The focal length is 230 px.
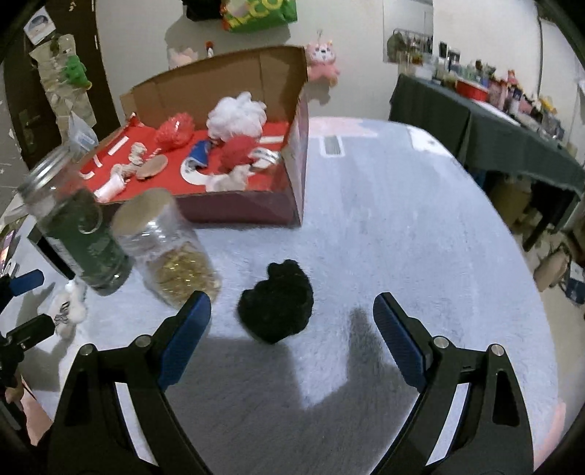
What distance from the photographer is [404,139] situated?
302 mm

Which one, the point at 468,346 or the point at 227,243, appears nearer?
the point at 468,346

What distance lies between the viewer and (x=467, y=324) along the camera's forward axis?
0.361 ft

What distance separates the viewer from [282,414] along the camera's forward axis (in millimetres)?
91

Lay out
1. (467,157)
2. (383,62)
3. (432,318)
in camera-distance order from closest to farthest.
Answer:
(432,318) → (467,157) → (383,62)

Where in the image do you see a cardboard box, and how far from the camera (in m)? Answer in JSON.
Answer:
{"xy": [293, 154], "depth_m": 0.145}

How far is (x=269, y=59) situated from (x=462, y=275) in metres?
0.38

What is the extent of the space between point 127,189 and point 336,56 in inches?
45.03

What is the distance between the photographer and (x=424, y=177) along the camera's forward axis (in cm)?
22.8

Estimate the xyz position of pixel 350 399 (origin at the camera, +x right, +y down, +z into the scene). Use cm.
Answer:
(3.2, 8.9, 9.4)

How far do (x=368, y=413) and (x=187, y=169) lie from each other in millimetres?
309

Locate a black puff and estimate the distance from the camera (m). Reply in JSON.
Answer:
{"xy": [278, 303], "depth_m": 0.113}

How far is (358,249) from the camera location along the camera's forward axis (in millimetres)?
165

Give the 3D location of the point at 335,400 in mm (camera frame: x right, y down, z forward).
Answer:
(24, 89, 94)

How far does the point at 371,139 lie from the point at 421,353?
308mm

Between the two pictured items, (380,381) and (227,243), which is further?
(227,243)

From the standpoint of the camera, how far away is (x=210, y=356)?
11.6 cm

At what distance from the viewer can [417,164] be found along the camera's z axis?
24.8 cm

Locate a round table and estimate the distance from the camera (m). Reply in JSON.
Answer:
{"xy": [402, 219], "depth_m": 0.183}

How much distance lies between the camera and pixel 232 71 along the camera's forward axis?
296mm
